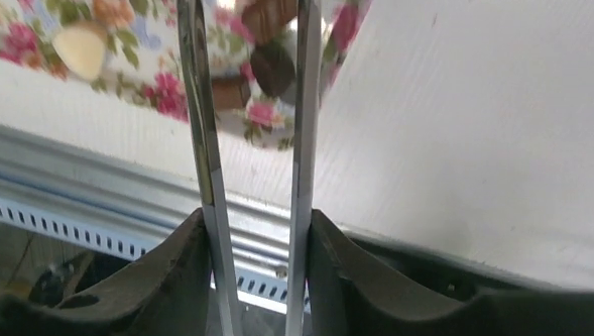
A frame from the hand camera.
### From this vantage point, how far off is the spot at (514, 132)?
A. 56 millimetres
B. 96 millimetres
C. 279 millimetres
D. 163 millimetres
C.

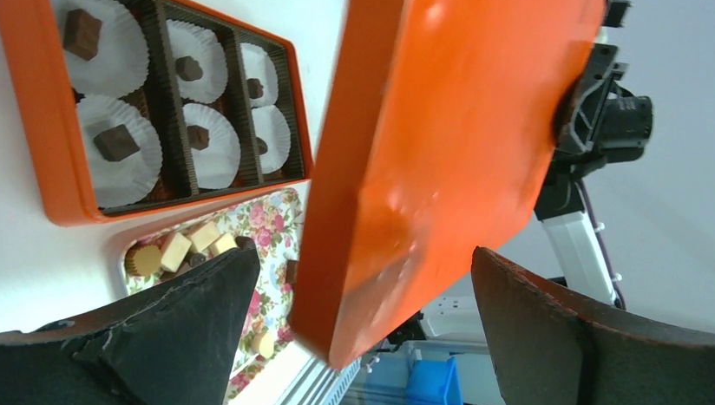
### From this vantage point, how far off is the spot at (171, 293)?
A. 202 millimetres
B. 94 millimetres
B.

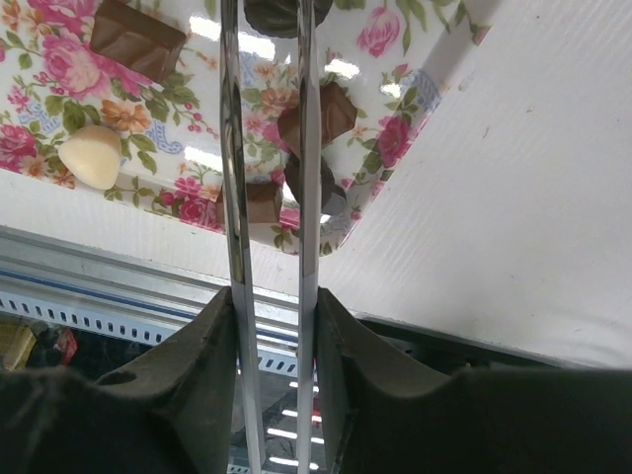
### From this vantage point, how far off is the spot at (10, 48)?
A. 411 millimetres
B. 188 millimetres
B.

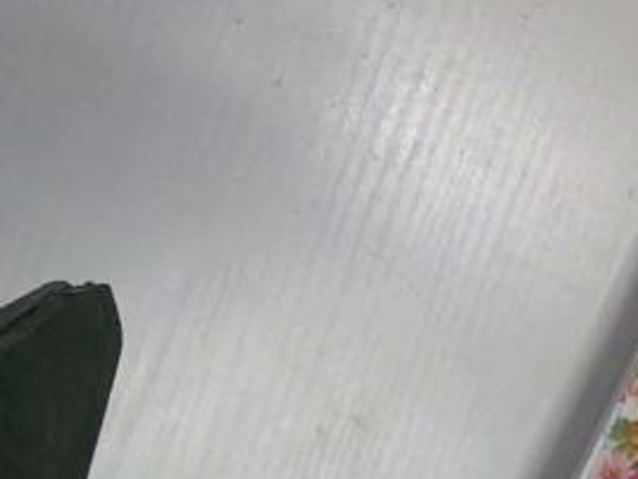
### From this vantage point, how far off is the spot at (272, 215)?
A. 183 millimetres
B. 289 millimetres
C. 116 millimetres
B.

